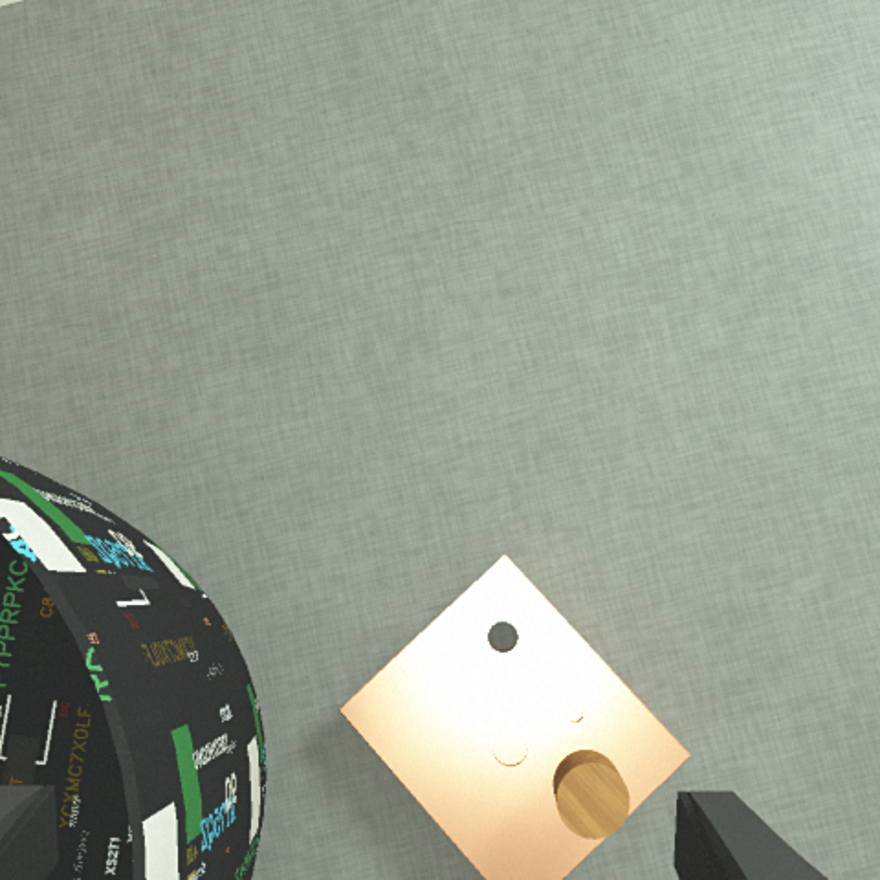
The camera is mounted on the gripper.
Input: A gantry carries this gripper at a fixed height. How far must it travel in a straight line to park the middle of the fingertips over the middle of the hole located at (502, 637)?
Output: About 0.02 m.
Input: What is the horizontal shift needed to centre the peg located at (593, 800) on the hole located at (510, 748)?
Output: About 0.03 m.
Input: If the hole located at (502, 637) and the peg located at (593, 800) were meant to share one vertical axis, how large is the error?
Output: About 0.06 m.
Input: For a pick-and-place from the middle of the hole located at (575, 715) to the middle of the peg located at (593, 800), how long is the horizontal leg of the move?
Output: About 0.02 m.
